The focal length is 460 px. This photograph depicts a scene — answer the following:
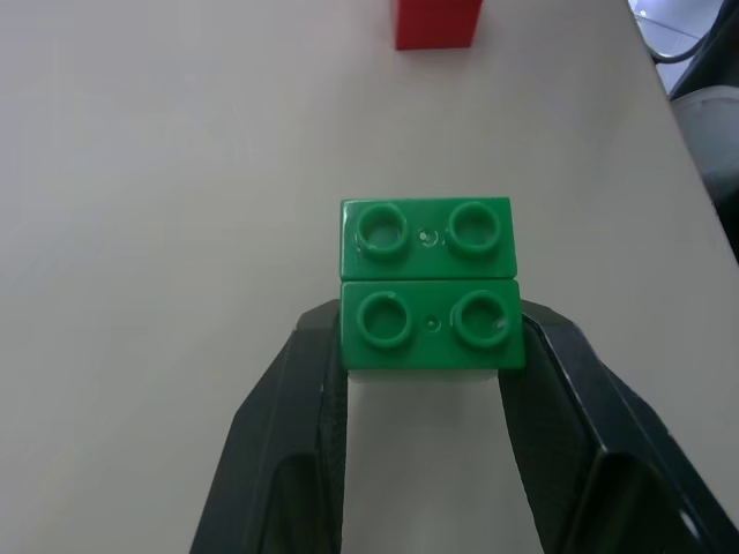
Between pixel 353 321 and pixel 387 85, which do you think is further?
pixel 387 85

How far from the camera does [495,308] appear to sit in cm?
8.3

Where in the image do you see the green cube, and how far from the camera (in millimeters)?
[426, 290], 85 millimeters

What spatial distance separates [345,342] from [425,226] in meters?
0.027

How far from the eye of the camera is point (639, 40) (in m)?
0.189

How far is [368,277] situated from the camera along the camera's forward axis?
0.287 feet

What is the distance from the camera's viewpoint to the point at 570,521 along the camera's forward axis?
0.065 m

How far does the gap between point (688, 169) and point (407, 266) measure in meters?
0.138

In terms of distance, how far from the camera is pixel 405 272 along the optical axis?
8.7cm

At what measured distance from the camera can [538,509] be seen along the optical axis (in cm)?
7.5

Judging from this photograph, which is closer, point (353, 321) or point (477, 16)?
point (353, 321)

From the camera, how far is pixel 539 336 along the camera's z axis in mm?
79

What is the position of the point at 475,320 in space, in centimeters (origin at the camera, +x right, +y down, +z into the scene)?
(1.9, 0.8, 8.3)

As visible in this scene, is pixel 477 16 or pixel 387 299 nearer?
pixel 387 299

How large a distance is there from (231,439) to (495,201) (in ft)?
0.209

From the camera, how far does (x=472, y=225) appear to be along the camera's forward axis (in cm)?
9.0

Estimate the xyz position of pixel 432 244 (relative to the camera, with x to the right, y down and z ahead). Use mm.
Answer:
(12, -7, 88)

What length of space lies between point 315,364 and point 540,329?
3.9 centimetres
